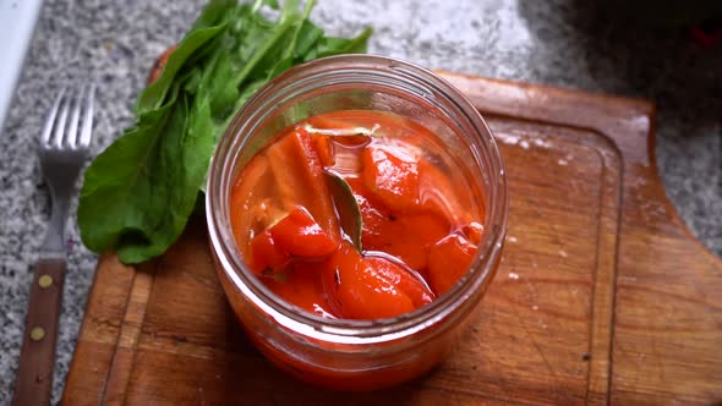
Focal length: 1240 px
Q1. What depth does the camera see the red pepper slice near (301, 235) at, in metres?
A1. 0.42

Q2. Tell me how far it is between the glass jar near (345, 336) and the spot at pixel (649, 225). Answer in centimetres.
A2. 15

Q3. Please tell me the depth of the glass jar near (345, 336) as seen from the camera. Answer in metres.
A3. 0.40

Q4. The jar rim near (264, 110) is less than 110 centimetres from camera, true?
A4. yes

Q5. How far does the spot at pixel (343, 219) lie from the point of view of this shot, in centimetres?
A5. 43

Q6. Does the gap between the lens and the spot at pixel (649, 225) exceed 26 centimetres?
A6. yes

